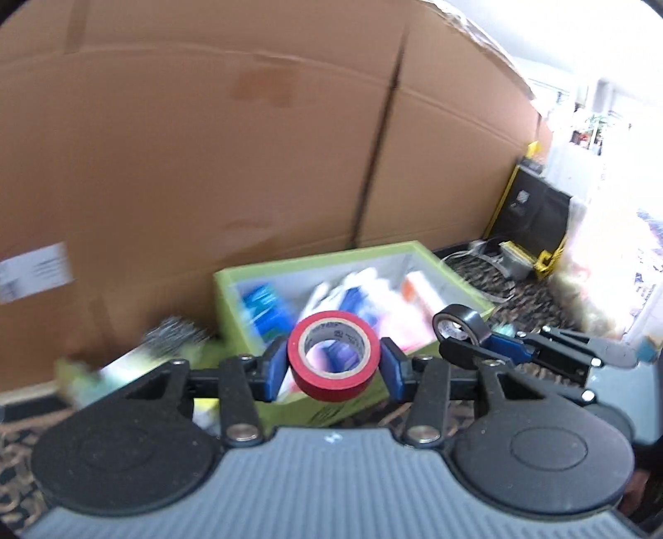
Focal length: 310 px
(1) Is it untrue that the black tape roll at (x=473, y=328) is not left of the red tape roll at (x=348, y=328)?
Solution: no
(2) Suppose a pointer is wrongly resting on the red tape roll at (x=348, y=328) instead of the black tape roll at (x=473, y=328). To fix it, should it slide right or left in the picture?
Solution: right
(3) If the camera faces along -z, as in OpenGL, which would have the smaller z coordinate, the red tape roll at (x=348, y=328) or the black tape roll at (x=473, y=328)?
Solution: the black tape roll
